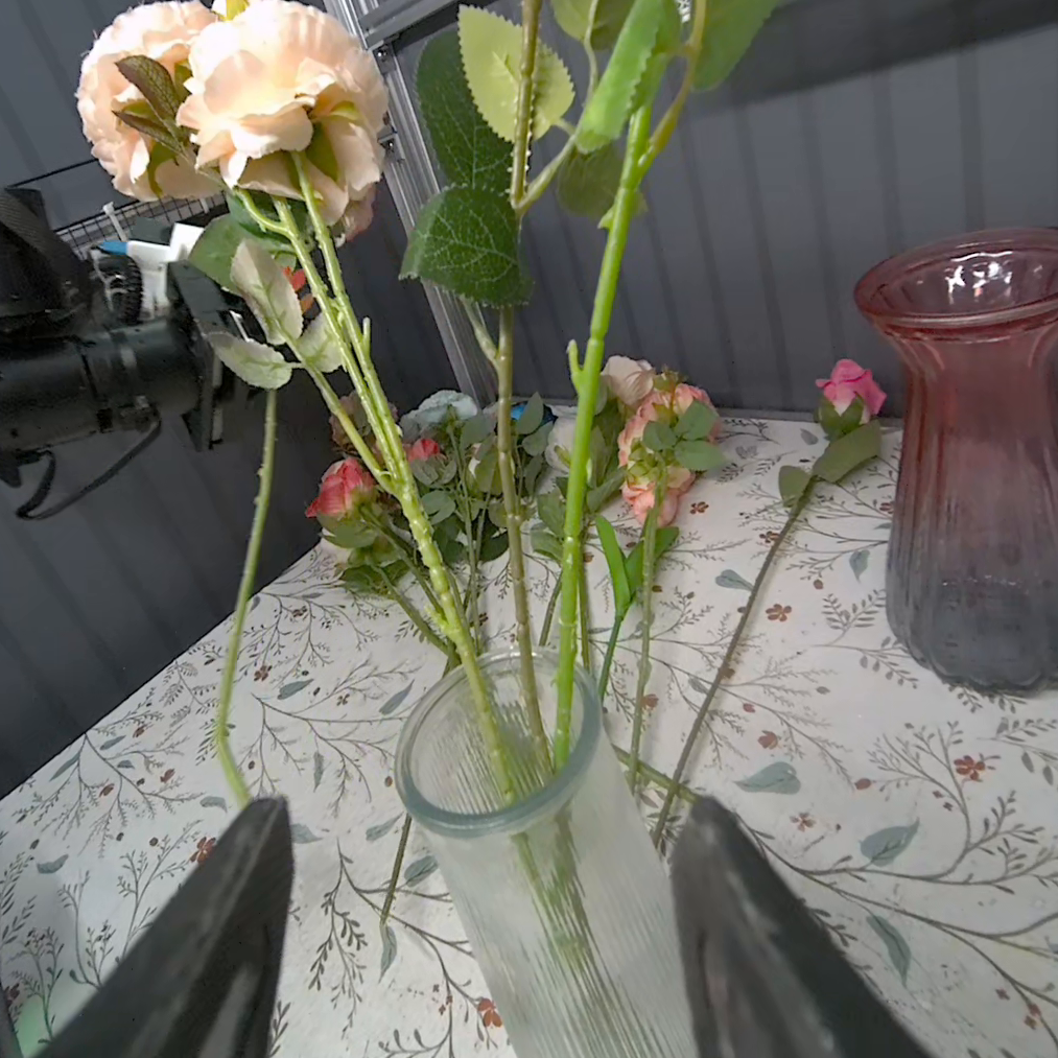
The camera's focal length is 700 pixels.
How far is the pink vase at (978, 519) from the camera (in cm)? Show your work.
Actual size ≈ 22.5 cm
Endpoints: (976, 688), (984, 230)
Size in pixels = √((984 − 976)² + (688 − 230)²) = 458 px
Distance = focal length × actual size / size in pixels = 700 × 22.5 / 458 = 34.4 cm
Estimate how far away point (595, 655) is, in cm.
51.1
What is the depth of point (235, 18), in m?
0.260
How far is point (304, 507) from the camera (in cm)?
85.7
